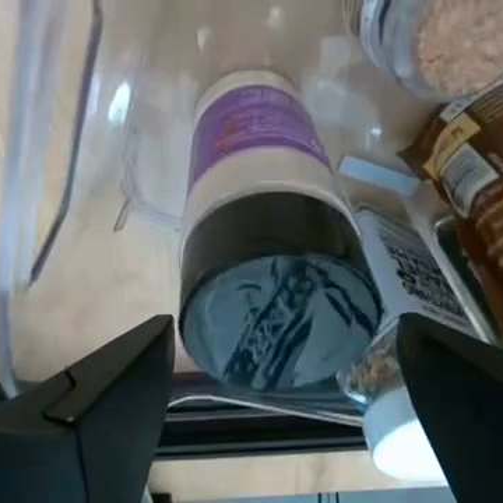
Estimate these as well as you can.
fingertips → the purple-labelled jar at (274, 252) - 3 cm
